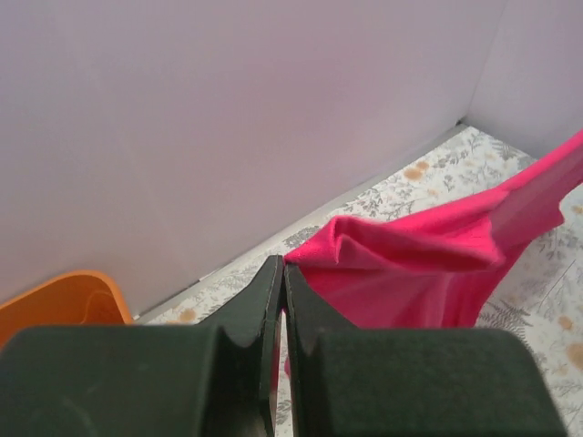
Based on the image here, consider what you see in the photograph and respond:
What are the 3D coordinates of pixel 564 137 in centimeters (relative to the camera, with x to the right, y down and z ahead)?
(61.8, -18.7, 77.9)

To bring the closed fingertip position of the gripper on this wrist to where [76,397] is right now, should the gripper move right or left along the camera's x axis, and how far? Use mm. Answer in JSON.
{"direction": "left", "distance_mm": 16}

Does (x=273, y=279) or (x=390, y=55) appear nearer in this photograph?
(x=273, y=279)

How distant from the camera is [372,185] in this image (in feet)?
2.642

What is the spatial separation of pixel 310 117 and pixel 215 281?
1.140 ft

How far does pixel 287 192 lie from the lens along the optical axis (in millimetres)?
699

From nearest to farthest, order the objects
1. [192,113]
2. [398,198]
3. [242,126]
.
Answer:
[192,113] → [242,126] → [398,198]

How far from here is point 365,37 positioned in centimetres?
58.4

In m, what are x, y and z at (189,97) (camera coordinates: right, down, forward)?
(-0.126, -0.163, 0.469)

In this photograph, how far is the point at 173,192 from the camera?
54.5cm

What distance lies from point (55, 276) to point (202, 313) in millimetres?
238

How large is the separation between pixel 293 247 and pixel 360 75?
1.117 ft

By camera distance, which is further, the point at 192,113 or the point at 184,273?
the point at 184,273

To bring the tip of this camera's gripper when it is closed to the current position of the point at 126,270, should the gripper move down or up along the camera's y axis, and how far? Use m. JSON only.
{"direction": "down", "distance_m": 0.062}

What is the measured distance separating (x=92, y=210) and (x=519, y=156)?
89.0cm

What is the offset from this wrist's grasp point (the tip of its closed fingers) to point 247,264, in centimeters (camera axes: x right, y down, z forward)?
(-7.1, 6.5, 54.8)

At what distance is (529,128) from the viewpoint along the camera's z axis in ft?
2.722

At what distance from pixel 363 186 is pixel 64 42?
61.2cm

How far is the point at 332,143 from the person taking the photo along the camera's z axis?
692mm

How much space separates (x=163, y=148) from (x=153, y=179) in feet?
0.162

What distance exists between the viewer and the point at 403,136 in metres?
0.822

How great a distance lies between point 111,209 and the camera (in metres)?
0.501

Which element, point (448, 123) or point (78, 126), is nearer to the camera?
point (78, 126)

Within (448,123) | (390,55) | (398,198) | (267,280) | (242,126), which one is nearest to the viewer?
(267,280)

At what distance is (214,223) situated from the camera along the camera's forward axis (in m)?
0.636

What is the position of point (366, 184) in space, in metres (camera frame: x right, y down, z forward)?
(0.186, -0.085, 0.809)

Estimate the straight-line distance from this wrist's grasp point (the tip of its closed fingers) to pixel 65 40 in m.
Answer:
0.367
